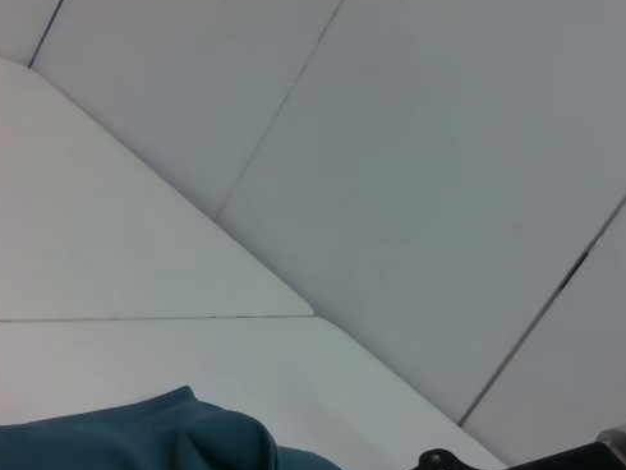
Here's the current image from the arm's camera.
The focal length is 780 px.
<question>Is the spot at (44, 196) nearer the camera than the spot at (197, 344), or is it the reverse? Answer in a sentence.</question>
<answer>Out of the spot at (44, 196) and the spot at (197, 344), closest to the camera is the spot at (197, 344).</answer>
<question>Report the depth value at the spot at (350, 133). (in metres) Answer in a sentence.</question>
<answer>From the look of it, the spot at (350, 133) is 0.896 m from the camera.</answer>
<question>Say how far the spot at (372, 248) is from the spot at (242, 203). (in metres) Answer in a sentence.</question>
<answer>The Euclidean distance from the spot at (372, 248) to the spot at (242, 203) measures 0.185 m.</answer>
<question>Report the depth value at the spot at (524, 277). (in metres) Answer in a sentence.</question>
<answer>Seen from the camera, the spot at (524, 277) lies at a depth of 0.795 m.</answer>
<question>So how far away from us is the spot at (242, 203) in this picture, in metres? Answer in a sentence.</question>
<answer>From the viewpoint of this photo, the spot at (242, 203) is 0.960 m away.</answer>
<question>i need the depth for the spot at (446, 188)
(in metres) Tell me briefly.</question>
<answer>The spot at (446, 188) sits 0.838 m from the camera.</answer>
